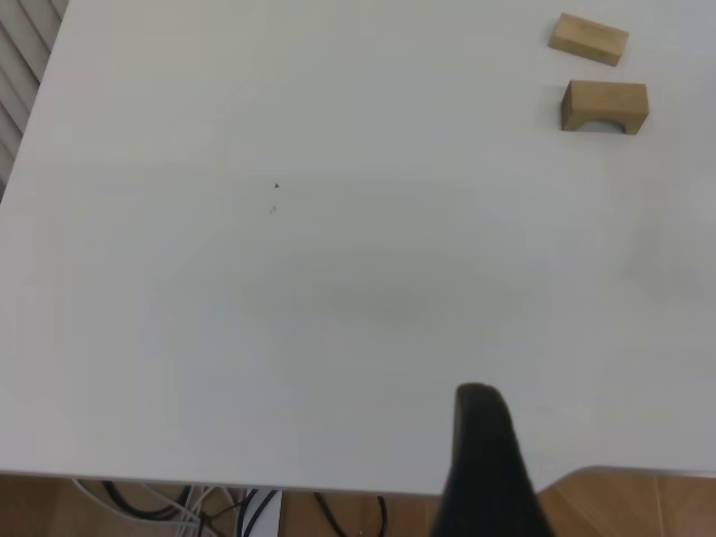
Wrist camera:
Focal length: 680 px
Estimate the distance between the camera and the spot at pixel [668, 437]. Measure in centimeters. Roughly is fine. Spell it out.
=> Forty-six centimetres.
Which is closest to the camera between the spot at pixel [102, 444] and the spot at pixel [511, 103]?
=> The spot at pixel [102, 444].
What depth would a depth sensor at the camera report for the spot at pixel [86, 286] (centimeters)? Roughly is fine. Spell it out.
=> Fifty-two centimetres.
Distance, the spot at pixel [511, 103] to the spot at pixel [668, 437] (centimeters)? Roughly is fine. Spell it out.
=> Thirty centimetres.
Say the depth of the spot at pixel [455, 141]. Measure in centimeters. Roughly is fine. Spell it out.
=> Fifty-seven centimetres.
